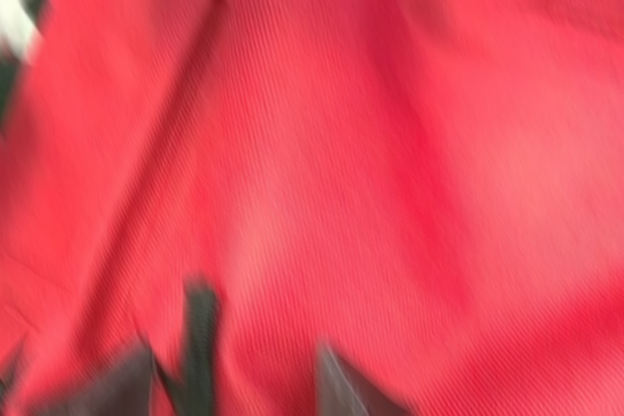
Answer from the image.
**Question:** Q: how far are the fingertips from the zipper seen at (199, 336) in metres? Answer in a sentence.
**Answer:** The gap between the jaw tips and the zipper seen at (199, 336) is about 0.011 m.

